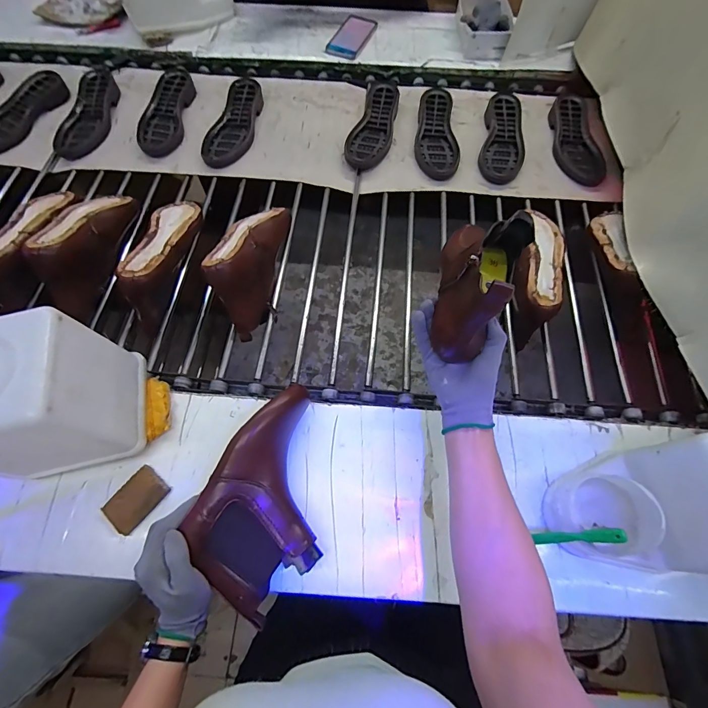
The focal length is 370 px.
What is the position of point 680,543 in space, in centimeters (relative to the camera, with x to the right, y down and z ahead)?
(35.3, 20.5, 40.2)

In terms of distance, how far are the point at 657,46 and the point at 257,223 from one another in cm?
75.9

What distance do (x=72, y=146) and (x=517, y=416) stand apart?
1016 mm

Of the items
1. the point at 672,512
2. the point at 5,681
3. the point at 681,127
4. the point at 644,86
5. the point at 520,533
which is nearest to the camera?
the point at 520,533

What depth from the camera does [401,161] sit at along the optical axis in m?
0.799

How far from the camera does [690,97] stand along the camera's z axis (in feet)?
1.863

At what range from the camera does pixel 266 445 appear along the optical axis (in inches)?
17.27

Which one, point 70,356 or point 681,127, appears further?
point 681,127

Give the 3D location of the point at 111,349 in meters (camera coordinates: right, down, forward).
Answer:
(-0.295, -0.006, 0.451)

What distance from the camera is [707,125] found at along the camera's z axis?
0.535 metres

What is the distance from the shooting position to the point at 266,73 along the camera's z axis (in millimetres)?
920

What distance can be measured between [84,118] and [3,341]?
71.6 centimetres

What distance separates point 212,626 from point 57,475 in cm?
79.4

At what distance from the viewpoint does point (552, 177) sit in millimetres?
769

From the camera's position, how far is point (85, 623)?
1.763ft

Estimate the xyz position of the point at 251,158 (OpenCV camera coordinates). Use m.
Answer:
(-0.218, -0.418, 0.790)

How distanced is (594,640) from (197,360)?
1011mm

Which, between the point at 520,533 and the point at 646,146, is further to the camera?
the point at 646,146

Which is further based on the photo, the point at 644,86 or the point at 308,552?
the point at 644,86

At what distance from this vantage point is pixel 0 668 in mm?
476

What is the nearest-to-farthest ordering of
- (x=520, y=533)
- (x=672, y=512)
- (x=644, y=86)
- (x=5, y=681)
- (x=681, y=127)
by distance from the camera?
(x=520, y=533), (x=672, y=512), (x=5, y=681), (x=681, y=127), (x=644, y=86)

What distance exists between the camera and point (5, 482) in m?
0.538

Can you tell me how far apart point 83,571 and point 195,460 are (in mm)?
170
